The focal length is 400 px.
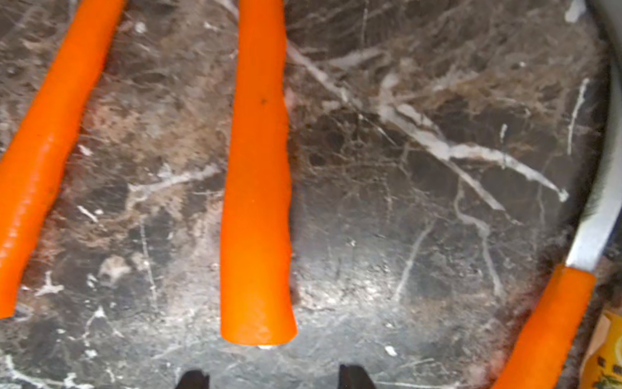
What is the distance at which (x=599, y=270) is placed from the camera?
0.177 metres

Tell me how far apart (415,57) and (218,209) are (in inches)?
3.98

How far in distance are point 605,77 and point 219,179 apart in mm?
156

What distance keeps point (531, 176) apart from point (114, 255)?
0.600 ft

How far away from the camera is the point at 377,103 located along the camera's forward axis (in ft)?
0.532

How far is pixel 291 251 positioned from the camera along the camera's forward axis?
0.177m

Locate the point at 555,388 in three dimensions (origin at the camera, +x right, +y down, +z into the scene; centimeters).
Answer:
(10.5, 7.8, 19.0)

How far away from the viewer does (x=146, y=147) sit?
0.167m

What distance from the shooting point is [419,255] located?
17.6 centimetres

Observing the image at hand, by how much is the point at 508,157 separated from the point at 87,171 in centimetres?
18.0

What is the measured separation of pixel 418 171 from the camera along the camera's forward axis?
16.8cm

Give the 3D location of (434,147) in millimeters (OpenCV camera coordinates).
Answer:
(49, -18, 166)

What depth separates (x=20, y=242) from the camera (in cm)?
16.1

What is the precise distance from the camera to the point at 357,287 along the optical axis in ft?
0.591

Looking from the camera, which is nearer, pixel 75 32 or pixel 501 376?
pixel 75 32

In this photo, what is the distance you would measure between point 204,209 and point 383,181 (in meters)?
0.078

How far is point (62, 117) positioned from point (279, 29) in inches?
3.74

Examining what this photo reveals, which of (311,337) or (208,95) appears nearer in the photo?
(208,95)

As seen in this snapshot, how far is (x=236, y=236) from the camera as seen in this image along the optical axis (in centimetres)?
15.6

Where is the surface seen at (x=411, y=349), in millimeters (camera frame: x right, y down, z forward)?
(44, 64, 186)

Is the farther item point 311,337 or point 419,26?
point 311,337
